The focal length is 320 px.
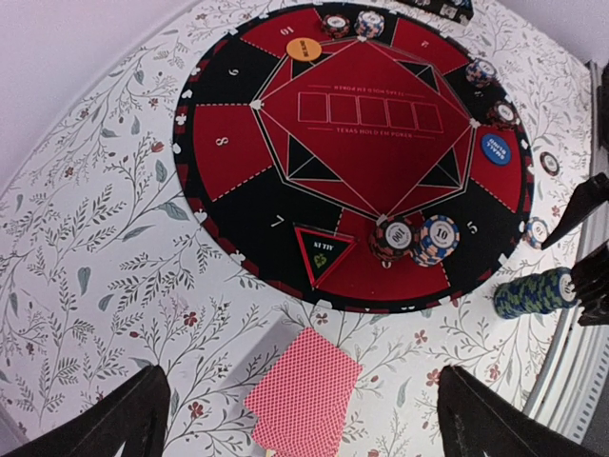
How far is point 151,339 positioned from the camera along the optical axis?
28.3 centimetres

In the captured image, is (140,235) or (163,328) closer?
(163,328)

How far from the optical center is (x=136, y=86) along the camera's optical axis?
380 mm

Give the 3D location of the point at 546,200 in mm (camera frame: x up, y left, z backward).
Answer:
(32, -336, -358)

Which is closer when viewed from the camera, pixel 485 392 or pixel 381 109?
pixel 485 392

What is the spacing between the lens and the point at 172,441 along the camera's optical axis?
0.825 feet

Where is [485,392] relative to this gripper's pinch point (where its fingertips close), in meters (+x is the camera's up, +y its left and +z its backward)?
(0.006, -0.050, 0.023)

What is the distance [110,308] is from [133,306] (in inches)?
1.10

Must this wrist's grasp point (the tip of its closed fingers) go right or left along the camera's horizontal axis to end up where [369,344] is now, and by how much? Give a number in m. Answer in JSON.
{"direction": "right", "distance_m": 0.065}

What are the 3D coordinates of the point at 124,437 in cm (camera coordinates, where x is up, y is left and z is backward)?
(-5.7, 4.7, -6.5)

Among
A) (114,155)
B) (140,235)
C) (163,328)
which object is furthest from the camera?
(114,155)

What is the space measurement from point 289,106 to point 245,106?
2.09 inches

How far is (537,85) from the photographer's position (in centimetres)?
43.4

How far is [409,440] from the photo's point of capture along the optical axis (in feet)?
0.86

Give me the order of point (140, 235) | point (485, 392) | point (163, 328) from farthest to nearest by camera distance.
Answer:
point (140, 235)
point (163, 328)
point (485, 392)

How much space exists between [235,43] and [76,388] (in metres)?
0.48

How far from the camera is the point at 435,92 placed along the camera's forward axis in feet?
1.30

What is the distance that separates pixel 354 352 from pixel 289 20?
0.46 meters

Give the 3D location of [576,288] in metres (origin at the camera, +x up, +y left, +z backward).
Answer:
(-0.036, -0.154, -0.135)

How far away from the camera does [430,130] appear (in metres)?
0.37

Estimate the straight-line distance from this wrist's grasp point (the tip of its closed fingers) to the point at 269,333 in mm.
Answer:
208

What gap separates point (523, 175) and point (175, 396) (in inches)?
19.27

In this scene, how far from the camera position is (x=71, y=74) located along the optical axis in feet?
1.15

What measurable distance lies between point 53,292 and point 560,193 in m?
0.67

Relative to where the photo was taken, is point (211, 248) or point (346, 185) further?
point (346, 185)

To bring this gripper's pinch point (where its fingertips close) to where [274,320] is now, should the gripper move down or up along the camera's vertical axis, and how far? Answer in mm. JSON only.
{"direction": "down", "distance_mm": 39}

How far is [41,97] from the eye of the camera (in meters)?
0.32
